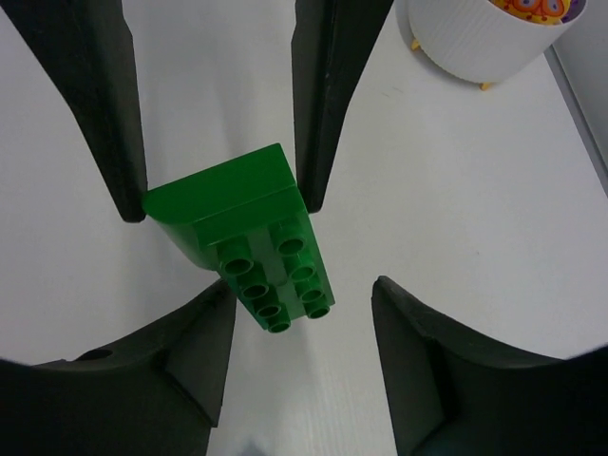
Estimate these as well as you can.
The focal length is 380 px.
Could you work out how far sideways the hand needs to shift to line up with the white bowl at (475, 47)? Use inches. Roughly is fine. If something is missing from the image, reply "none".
The arm's lateral step to align the jaws with the white bowl at (475, 47) is 6 in right.
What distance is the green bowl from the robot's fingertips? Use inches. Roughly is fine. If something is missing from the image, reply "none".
none
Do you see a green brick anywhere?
Yep.
